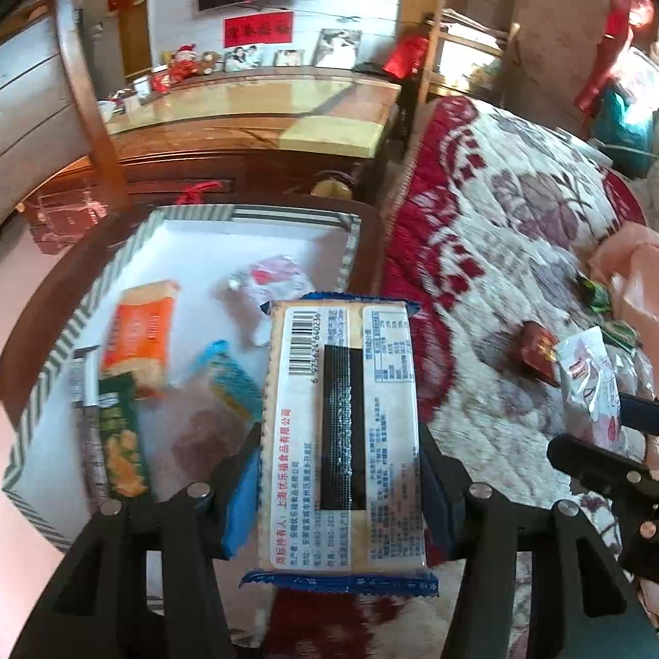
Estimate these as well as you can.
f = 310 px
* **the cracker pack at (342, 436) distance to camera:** 10 centimeters
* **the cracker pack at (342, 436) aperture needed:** 5 centimeters
